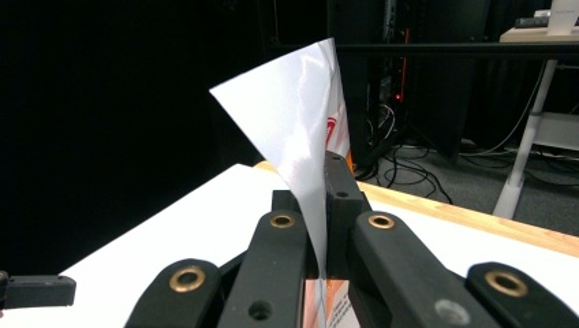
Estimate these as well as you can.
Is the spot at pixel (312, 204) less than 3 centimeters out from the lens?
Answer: No.
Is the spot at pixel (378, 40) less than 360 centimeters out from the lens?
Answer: Yes.
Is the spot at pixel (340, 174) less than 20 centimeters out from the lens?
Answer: Yes.
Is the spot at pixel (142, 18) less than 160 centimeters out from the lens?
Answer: Yes.
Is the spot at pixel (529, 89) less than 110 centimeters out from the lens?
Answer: No.
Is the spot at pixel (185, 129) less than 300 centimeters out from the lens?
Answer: Yes.
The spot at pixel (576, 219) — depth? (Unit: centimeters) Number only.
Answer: 121
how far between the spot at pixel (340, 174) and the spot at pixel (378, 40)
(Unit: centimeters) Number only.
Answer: 187
